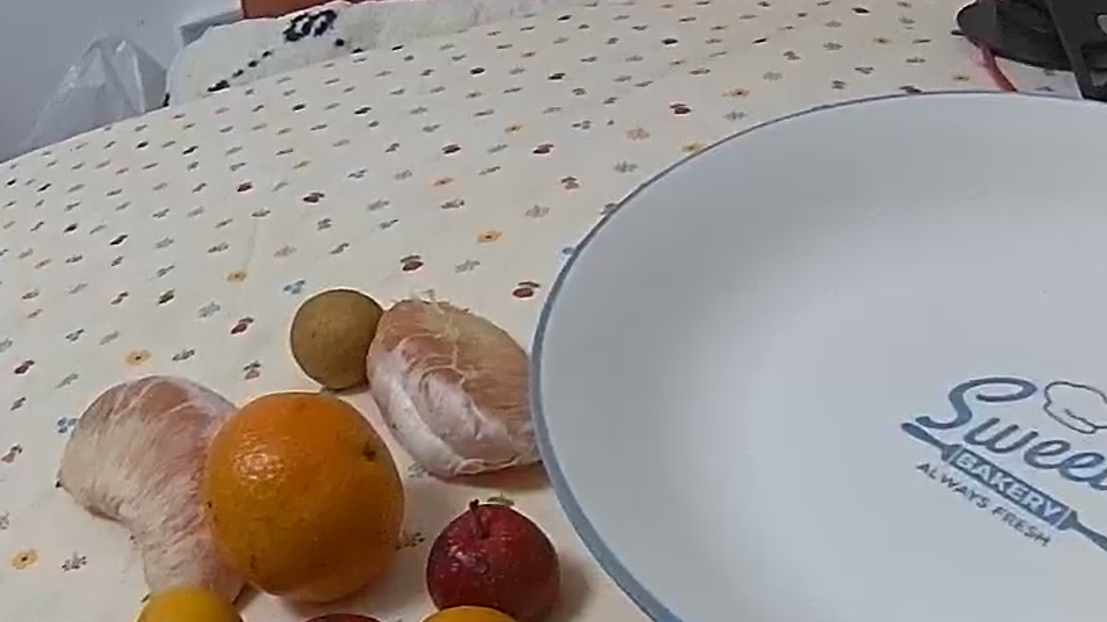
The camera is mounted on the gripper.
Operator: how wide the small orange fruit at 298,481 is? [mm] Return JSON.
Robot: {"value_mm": 40}
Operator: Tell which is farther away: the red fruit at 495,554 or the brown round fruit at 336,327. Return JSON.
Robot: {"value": "brown round fruit"}
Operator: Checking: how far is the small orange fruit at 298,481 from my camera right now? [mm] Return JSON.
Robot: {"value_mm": 195}
